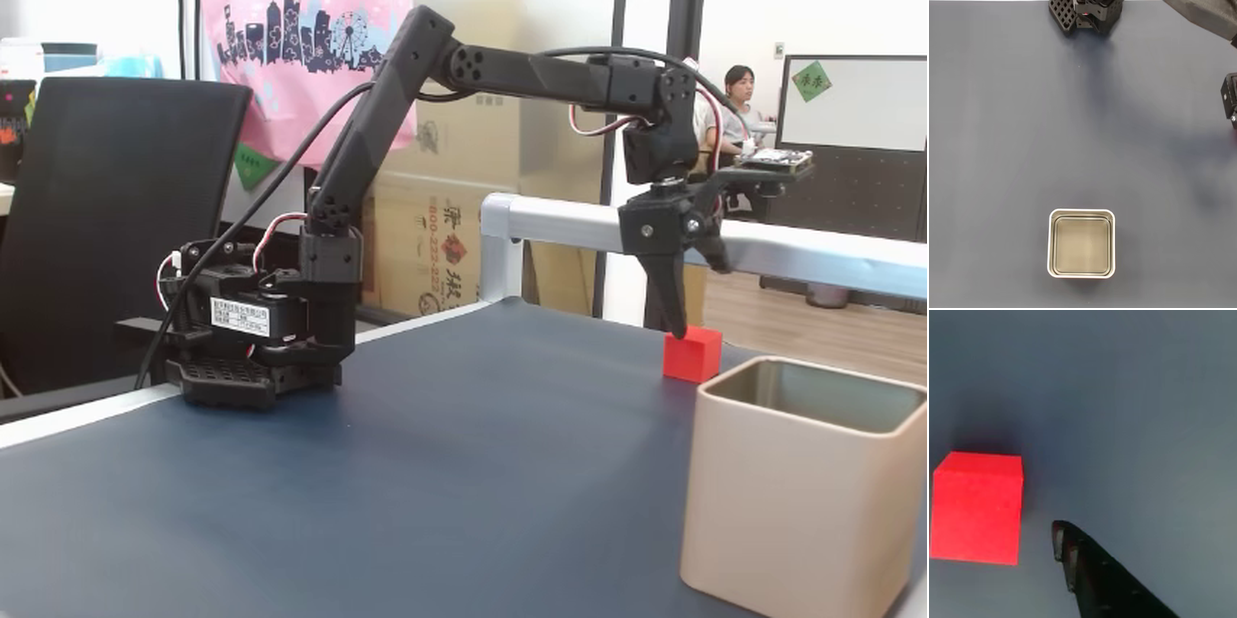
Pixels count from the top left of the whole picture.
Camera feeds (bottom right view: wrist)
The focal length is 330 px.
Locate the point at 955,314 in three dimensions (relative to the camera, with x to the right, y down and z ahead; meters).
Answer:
(-0.055, -0.066, 0.134)

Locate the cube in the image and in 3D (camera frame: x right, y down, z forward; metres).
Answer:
(976,506), at (-0.038, 0.016, 0.120)

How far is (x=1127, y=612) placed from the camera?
9.2 centimetres

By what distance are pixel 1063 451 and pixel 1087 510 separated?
0.030 meters

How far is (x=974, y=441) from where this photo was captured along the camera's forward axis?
0.151 meters

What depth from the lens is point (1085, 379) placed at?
0.512ft

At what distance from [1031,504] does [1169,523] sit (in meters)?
0.066

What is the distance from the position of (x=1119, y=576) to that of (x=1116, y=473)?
7.3 cm

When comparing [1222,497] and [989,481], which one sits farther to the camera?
[1222,497]

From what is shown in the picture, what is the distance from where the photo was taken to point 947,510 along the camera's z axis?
0.118 metres

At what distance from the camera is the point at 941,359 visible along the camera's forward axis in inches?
5.40

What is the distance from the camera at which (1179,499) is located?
18.1 centimetres

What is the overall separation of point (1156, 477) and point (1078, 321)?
8.1 cm

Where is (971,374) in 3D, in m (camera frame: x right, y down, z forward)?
(-0.050, -0.040, 0.142)

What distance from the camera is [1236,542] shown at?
7.58 inches

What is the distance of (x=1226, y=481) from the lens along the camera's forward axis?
0.603 feet
